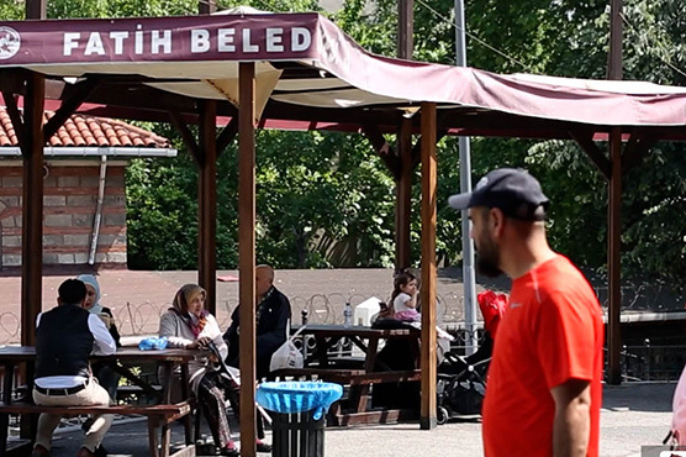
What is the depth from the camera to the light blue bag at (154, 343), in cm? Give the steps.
Edges: (138, 343), (168, 343)
Real span parallel to the image plane ≈ 23.5 cm
Span in pixels = 168 - 138 = 30 px
Focal length ≈ 1520 px
Depth = focal length × real span / span in pixels = 1520 × 23.5 / 30 = 1190.7 cm
